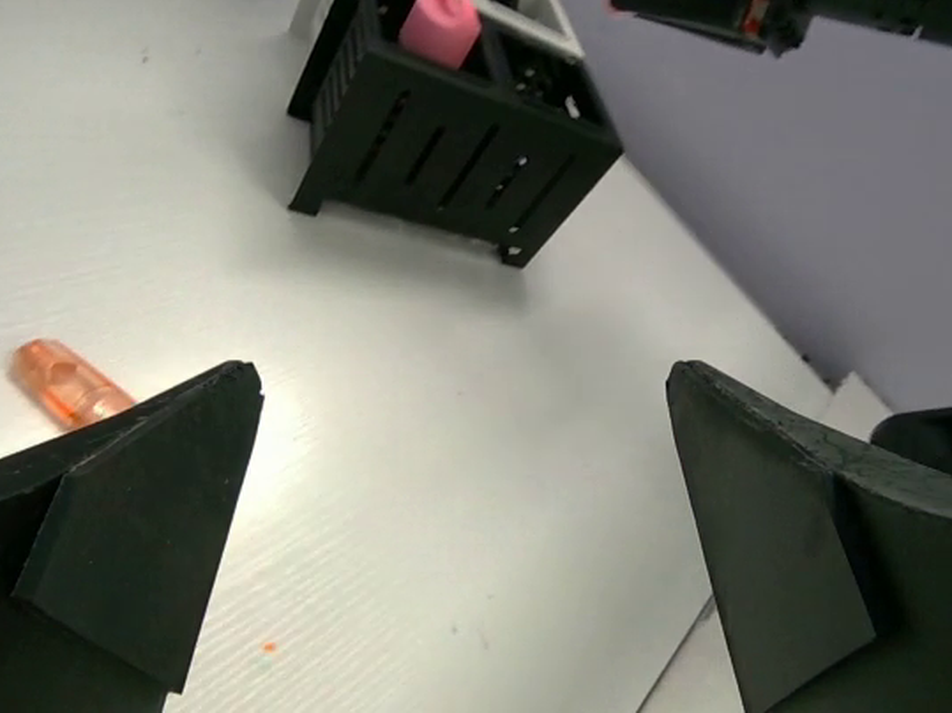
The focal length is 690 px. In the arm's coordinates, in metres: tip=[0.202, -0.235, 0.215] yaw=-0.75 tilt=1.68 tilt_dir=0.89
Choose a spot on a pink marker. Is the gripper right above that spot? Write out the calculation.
Pink marker: at (442, 23)
Going straight down, the gripper lands at: (219, 663)
Offset right in the picture ≈ 0.004 m
Offset up in the picture ≈ 0.303 m
Picture right, in the arm's axes = (cos(yaw), sin(yaw)) = (cos(-0.75), sin(-0.75)) = (0.732, -0.682)
Picture up, in the arm's axes = (-sin(yaw), cos(yaw)) = (0.682, 0.732)
Move = offset right × picture right + offset up × picture up = 0.004 × (0.732, -0.682) + 0.303 × (0.682, 0.732) = (0.210, 0.219) m
New position = tip + move = (0.202, -0.235) + (0.210, 0.219) = (0.412, -0.016) m
Length of the move = √(0.210² + 0.219²) = 0.303 m
Lined up (within 0.02 m)? 0.303 ≥ 0.02, so no
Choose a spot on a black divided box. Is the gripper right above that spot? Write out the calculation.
Black divided box: at (490, 149)
Going straight down, the gripper lands at: (219, 663)
Offset right in the picture ≈ 0.065 m
Offset up in the picture ≈ 0.286 m
Picture right, in the arm's axes = (cos(yaw), sin(yaw)) = (cos(-0.75), sin(-0.75)) = (0.732, -0.682)
Picture up, in the arm's axes = (-sin(yaw), cos(yaw)) = (0.682, 0.732)
Move = offset right × picture right + offset up × picture up = 0.065 × (0.732, -0.682) + 0.286 × (0.682, 0.732) = (0.243, 0.165) m
New position = tip + move = (0.202, -0.235) + (0.243, 0.165) = (0.445, -0.070) m
Length of the move = √(0.243² + 0.165²) = 0.294 m
Lined up (within 0.02 m)? 0.294 ≥ 0.02, so no
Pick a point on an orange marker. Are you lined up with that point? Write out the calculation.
Orange marker: at (62, 382)
Going straight down, the gripper lands at: (219, 663)
Offset right in the picture ≈ -0.099 m
Offset up in the picture ≈ 0.094 m
Picture right, in the arm's axes = (cos(yaw), sin(yaw)) = (cos(-0.75), sin(-0.75)) = (0.732, -0.682)
Picture up, in the arm's axes = (-sin(yaw), cos(yaw)) = (0.682, 0.732)
Move = offset right × picture right + offset up × picture up = -0.099 × (0.732, -0.682) + 0.094 × (0.682, 0.732) = (-0.008, 0.136) m
New position = tip + move = (0.202, -0.235) + (-0.008, 0.136) = (0.194, -0.099) m
Length of the move = √((-0.008)² + 0.136²) = 0.136 m
Lined up (within 0.02 m)? 0.136 ≥ 0.02, so no
